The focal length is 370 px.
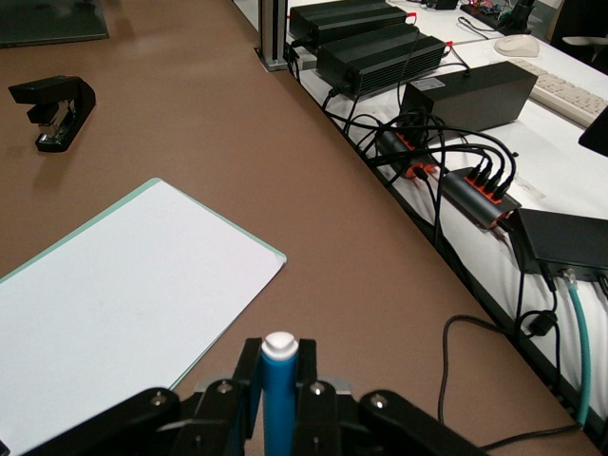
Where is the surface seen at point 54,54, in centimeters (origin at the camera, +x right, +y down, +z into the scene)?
(-47.0, -32.7, 68.1)

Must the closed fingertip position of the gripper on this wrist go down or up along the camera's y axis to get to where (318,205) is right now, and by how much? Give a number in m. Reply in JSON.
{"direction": "up", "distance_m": 0.091}

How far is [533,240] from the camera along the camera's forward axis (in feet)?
1.44

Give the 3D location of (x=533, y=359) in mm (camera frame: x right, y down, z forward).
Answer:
(233, 134, 374)

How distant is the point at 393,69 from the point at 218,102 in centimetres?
32.7

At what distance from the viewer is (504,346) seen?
372 mm

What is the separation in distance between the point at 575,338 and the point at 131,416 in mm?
447

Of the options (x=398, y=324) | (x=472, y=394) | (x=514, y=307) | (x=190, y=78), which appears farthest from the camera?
(x=190, y=78)

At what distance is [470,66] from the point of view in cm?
80.2

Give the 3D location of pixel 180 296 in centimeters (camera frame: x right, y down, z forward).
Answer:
(-13.0, 7.0, 38.0)

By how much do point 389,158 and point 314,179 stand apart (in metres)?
0.12

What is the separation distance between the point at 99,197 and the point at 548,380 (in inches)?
21.53

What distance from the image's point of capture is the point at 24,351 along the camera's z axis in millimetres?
332

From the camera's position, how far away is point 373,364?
35.1 centimetres

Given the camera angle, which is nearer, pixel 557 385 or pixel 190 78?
pixel 557 385

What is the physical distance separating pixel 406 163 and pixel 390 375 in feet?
0.98

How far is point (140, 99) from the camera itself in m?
0.61

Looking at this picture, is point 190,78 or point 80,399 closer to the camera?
point 80,399

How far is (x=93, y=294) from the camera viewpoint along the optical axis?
37.4 cm

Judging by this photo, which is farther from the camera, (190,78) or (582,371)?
(190,78)

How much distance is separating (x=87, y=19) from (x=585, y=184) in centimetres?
99.5

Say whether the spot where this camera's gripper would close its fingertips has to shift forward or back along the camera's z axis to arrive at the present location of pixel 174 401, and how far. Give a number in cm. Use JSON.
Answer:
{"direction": "back", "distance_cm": 5.3}

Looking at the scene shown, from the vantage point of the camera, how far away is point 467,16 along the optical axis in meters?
1.00

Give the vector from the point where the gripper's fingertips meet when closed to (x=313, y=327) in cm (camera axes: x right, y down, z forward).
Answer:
(1.8, 3.9, 20.7)

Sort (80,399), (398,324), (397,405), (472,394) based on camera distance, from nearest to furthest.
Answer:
(397,405) < (80,399) < (472,394) < (398,324)

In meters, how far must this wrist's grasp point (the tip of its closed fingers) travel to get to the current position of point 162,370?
0.22

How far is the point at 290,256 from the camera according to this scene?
42.5 cm
